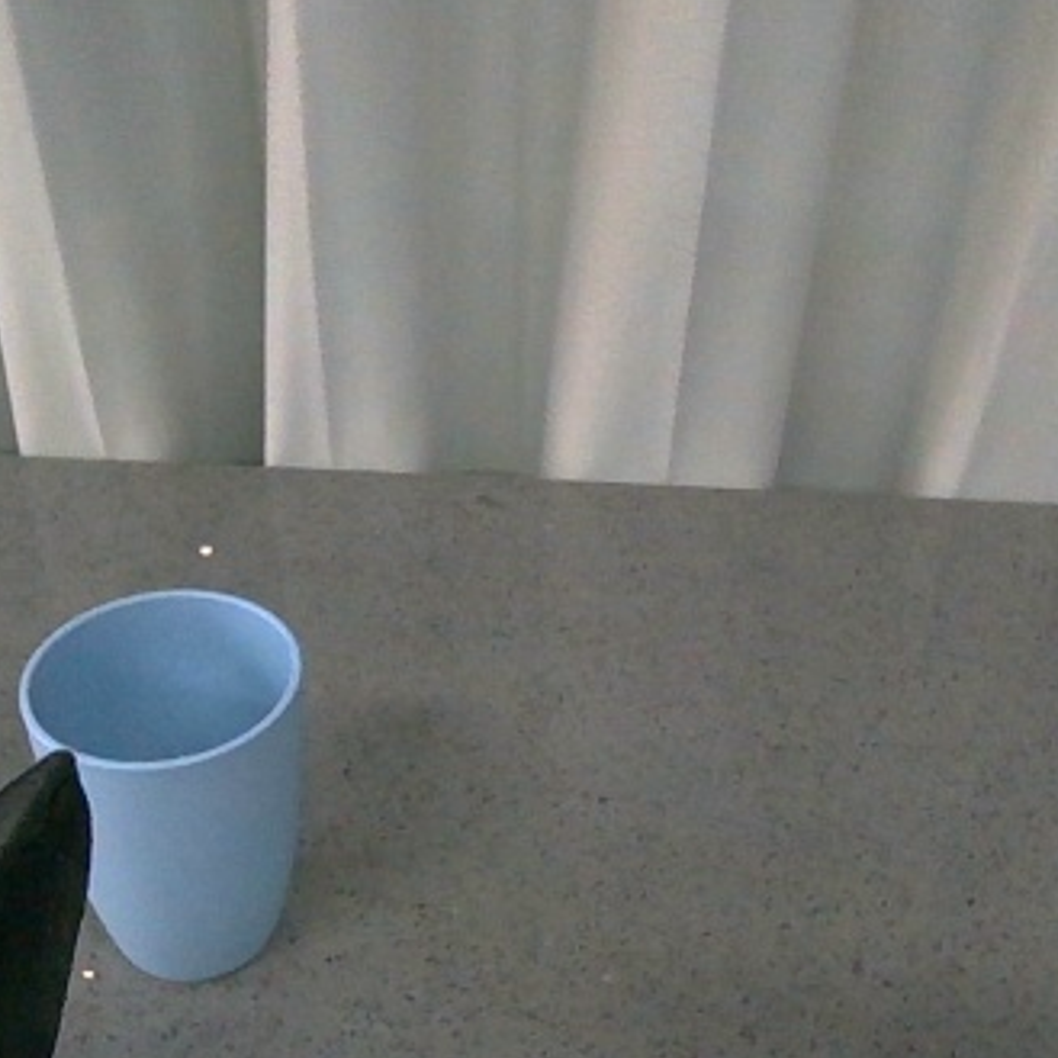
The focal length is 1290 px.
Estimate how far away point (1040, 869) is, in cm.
45.6
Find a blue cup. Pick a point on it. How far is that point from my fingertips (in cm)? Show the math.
Where the fingertips would meet: pixel (603, 797), depth ≈ 10.2 cm
Blue cup: pixel (165, 779), depth ≈ 34.0 cm
Ahead = object depth - fingertip depth = 34.0 - 10.2 = 23.8 cm
Right of the fingertips ≈ -9.5 cm
Down from the fingertips ≈ 4.6 cm
Distance = sqrt(ahead^2 + right^2 + down^2) = sqrt(23.8^2 + (-9.5)^2 + 4.6^2) = 26.0 cm
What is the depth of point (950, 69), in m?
0.580
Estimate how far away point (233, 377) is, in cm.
69.5
